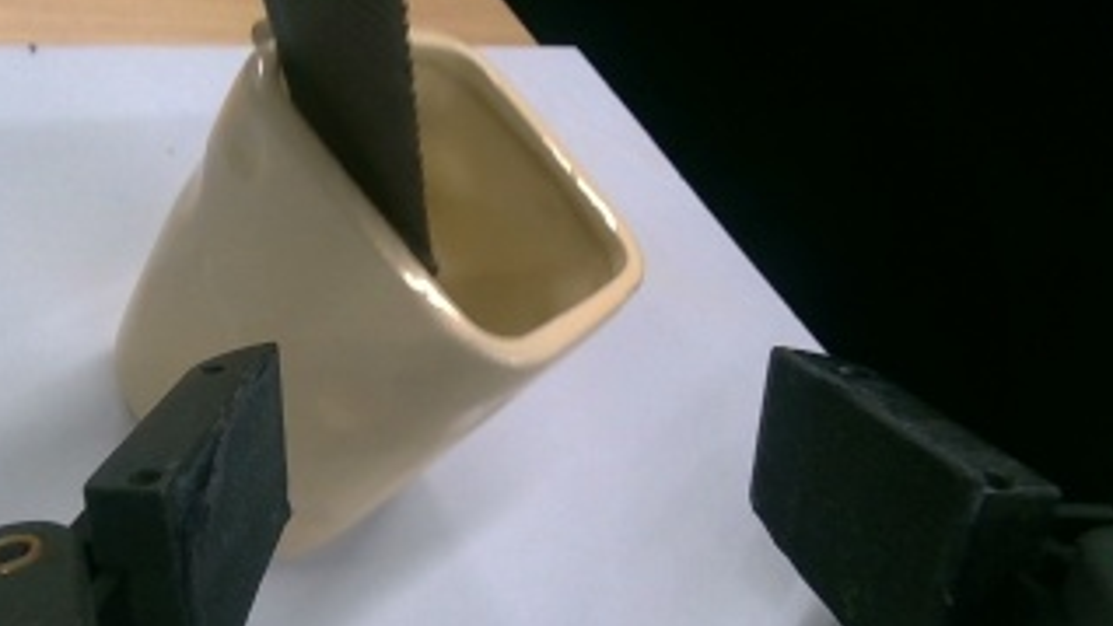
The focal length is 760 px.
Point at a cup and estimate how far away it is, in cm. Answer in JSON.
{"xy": [281, 267], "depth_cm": 15.0}
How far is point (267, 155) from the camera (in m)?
0.143
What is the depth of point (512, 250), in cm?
21.1
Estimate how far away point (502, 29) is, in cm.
55.0
